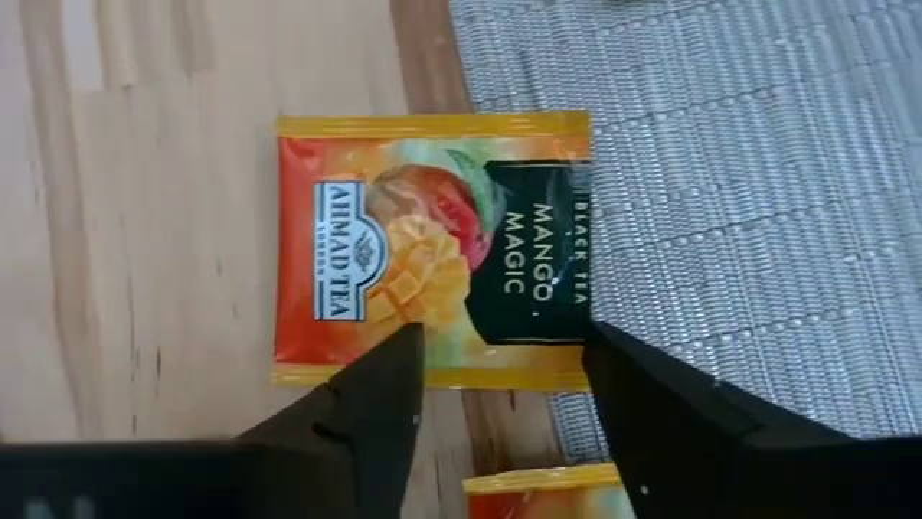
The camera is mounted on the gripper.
I'm curious how long the printed label near (350, 242) is. No need to be exact. Reply in plain English.
The longest visible dimension of the printed label near (350, 242) is 3 cm.

Judging by the image, how wide do you think the orange tea packet near (437, 201) is? No need to be exact. Reply in plain English.
A gripper closing on the orange tea packet near (437, 201) needs an opening of about 7 cm.

4 cm of clearance, enough for the printed label near (350, 242)? True or false?
true

